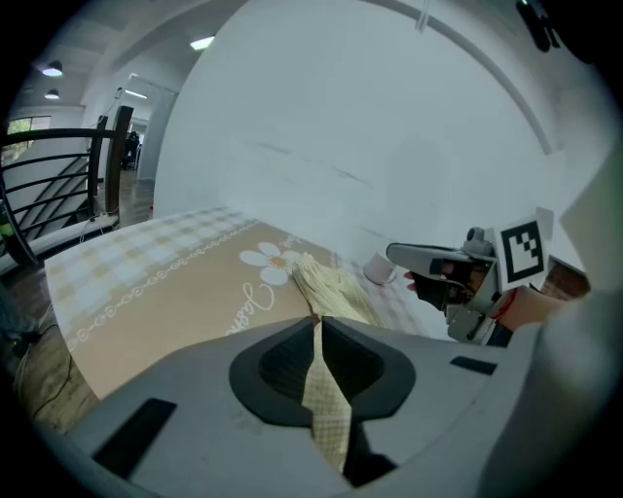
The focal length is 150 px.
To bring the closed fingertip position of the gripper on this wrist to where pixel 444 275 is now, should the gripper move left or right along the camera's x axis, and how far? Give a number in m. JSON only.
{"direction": "right", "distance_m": 0.140}

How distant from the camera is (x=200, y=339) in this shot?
0.433 ft

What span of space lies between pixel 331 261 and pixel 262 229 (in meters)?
0.267

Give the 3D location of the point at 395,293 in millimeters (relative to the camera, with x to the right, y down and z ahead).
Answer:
(284, 161, 463)

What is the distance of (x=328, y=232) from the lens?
1.826 feet

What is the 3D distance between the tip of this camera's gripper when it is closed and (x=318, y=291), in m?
0.167

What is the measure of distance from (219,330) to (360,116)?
0.690m

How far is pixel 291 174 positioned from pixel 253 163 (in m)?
0.161

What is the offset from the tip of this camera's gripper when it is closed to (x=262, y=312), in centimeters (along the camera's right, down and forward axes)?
(-9.0, 4.9, 10.2)

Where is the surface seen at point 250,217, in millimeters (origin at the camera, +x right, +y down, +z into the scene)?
(-256, -122, 558)

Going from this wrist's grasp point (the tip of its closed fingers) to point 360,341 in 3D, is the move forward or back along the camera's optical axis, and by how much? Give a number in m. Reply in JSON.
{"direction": "back", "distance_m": 0.041}

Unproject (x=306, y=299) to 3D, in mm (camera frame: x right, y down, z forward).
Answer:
(-16, 103, 282)

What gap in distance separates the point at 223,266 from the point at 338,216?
41.1 centimetres

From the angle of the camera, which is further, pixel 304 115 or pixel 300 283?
pixel 304 115

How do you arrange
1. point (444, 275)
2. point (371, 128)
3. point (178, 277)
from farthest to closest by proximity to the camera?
point (371, 128) > point (178, 277) > point (444, 275)

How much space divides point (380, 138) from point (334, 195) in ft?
0.893

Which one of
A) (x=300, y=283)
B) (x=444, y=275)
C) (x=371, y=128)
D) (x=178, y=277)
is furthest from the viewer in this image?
(x=371, y=128)

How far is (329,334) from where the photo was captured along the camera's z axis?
0.311 feet

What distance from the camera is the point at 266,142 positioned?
468 millimetres

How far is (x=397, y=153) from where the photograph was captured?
435 millimetres

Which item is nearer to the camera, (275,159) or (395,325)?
(395,325)

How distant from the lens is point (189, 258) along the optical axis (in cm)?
23.4

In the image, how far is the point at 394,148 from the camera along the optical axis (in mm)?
431

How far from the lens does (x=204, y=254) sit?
0.873 feet

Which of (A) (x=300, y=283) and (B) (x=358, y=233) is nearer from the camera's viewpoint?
(A) (x=300, y=283)

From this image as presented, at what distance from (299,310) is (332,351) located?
0.166 m

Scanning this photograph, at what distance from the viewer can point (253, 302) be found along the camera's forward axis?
0.732ft
